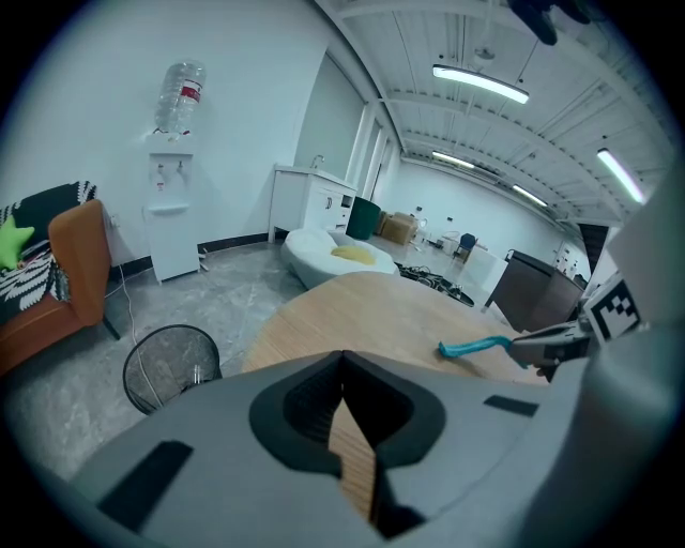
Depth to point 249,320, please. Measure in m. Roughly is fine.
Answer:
0.69 metres
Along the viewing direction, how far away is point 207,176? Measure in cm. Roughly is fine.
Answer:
86 centimetres
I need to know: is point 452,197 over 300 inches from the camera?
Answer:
no
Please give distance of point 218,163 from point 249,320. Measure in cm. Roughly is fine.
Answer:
116 centimetres
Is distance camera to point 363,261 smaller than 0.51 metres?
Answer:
no
